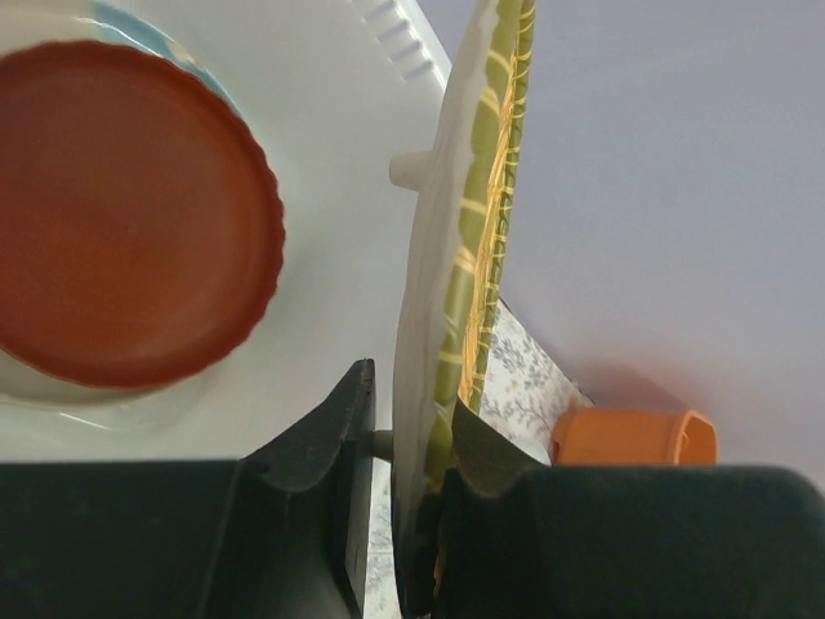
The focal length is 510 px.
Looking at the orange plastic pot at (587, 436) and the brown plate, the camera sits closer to the brown plate.
